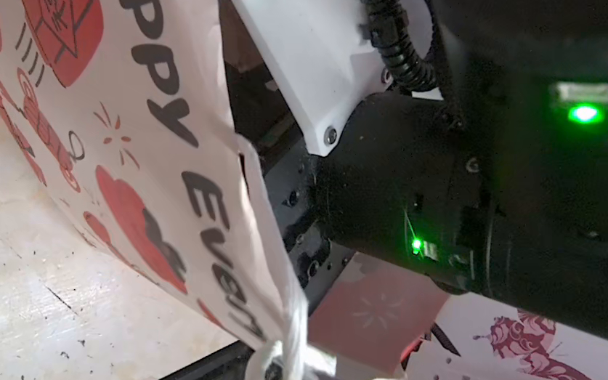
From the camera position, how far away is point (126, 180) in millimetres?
143

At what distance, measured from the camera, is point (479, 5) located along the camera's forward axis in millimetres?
79

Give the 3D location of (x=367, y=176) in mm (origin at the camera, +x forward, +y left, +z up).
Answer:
(158, -19, 5)

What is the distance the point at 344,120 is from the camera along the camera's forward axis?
0.529 feet

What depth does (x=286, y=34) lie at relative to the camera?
133 mm

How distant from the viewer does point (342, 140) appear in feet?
0.532

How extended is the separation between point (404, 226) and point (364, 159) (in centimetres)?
2.3

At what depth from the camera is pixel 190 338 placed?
0.451 meters

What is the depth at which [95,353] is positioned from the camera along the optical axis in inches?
14.70

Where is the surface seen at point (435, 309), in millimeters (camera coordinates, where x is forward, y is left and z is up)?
(200, -49, -42)

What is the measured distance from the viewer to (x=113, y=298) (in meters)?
0.379

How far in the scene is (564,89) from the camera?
78 millimetres

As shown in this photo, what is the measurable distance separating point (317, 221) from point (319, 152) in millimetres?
27

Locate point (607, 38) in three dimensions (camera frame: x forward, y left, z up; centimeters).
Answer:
(6.9, -4.0, 1.9)

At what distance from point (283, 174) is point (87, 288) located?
271 millimetres
